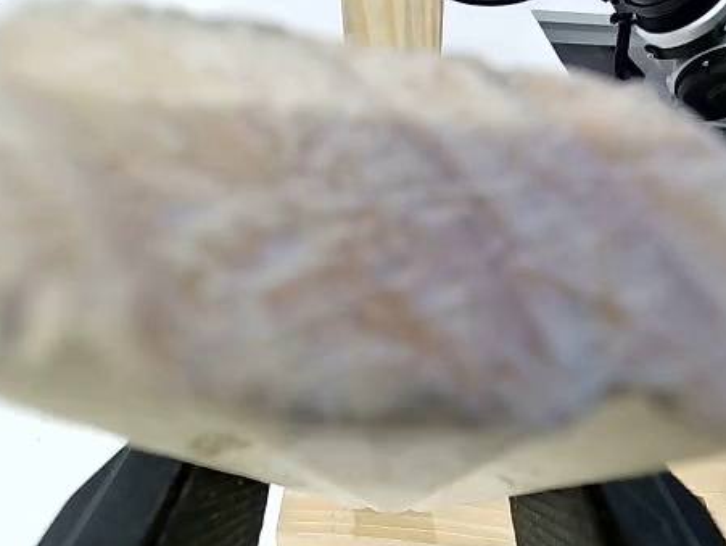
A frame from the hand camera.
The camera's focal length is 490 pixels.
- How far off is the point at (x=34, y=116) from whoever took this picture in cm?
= 8.1
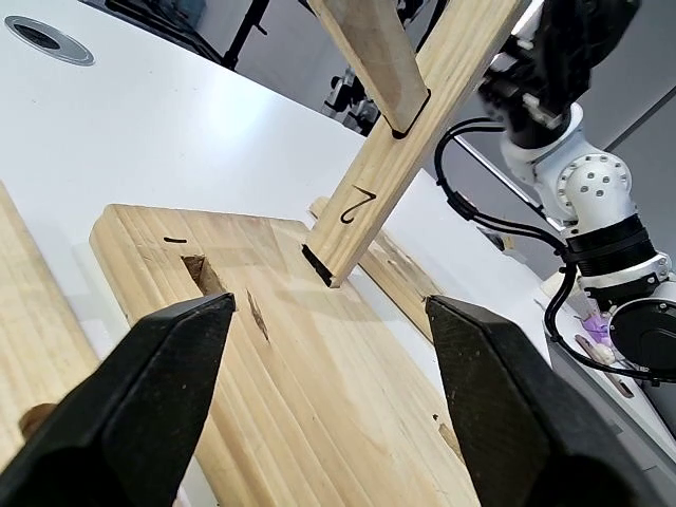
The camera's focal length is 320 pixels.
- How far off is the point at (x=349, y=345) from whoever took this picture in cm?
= 18.7
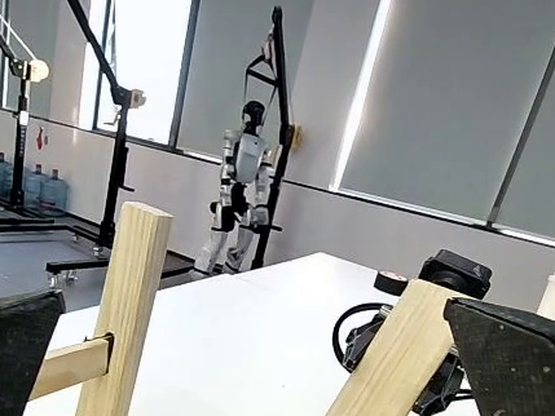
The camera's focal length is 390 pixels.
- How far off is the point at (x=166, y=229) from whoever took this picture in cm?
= 23.4
